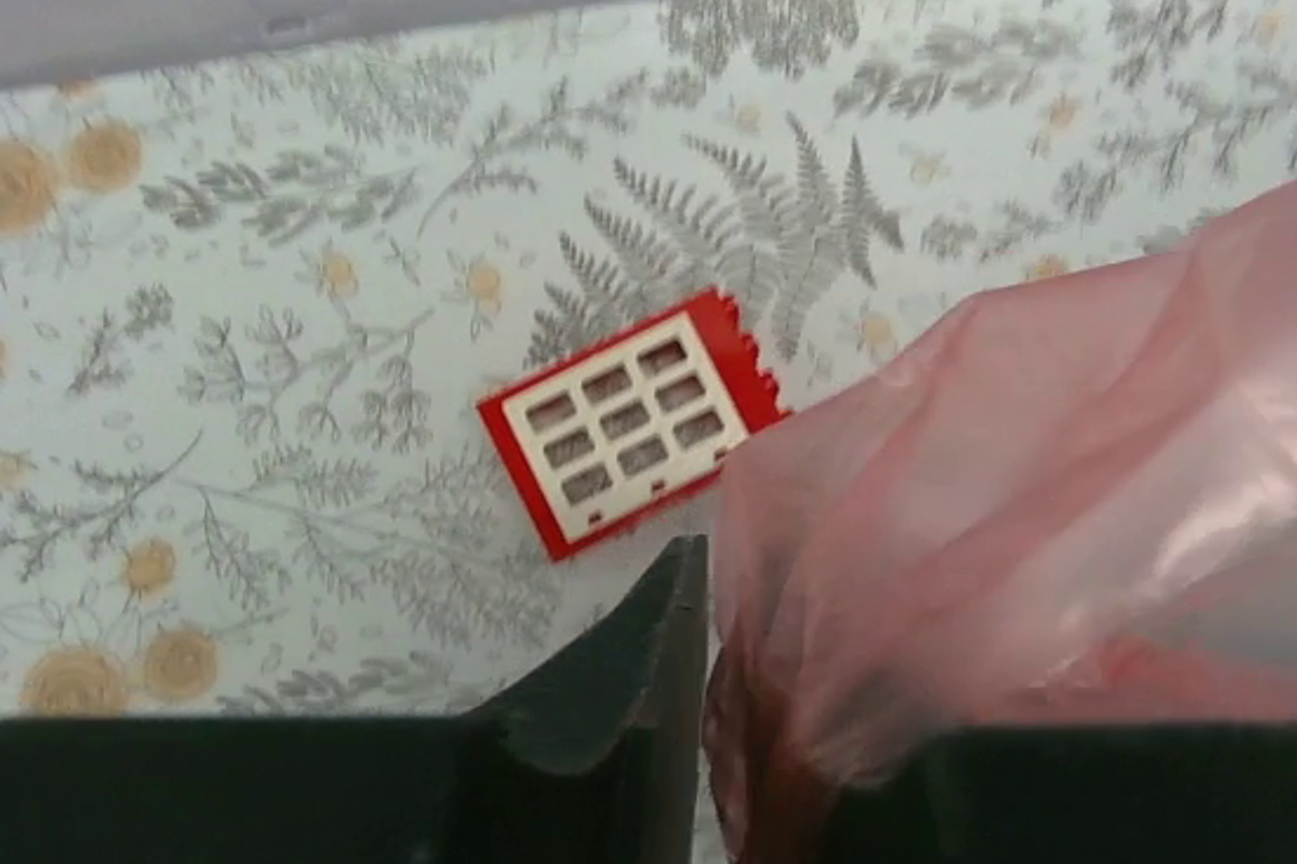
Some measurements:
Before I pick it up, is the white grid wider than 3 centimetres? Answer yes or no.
yes

